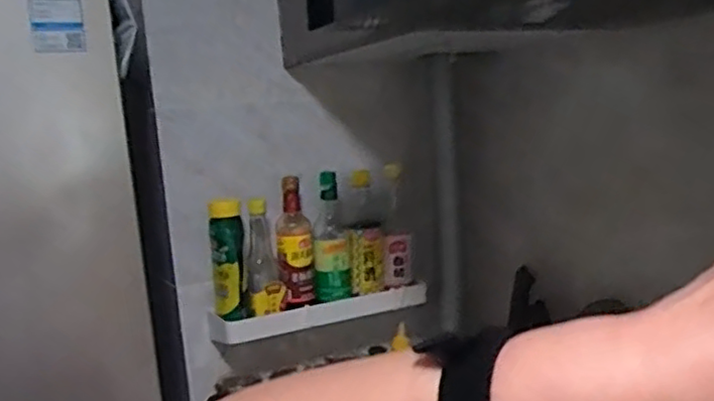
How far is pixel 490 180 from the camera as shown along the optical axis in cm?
126.7

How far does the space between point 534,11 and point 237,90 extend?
55.7cm

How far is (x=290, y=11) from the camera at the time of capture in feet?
3.841

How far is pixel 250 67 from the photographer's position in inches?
47.54

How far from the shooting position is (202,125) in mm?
1192

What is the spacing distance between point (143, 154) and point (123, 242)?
30.7cm

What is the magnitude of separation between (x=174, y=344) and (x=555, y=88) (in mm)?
798

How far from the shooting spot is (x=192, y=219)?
3.931 ft

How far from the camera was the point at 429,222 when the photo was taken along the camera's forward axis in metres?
1.299

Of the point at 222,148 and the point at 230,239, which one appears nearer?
the point at 230,239

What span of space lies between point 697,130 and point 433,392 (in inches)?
37.28

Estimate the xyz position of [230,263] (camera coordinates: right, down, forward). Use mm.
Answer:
(-201, 100, 1074)

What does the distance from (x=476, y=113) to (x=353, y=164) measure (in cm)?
24.1

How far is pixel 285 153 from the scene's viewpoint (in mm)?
1267

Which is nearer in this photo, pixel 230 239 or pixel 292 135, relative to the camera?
pixel 230 239

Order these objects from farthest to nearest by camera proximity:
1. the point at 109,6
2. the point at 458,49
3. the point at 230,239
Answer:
the point at 458,49, the point at 230,239, the point at 109,6

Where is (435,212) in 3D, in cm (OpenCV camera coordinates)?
(14.8, 2.3, 131.0)

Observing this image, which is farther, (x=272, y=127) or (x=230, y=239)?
(x=272, y=127)

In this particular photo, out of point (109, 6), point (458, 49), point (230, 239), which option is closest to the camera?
point (109, 6)

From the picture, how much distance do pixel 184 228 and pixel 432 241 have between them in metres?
0.465

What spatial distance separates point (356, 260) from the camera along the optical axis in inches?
46.51

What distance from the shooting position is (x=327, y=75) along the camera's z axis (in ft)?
3.950

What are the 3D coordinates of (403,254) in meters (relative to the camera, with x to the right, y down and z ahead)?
(0.084, 0.098, 1.237)
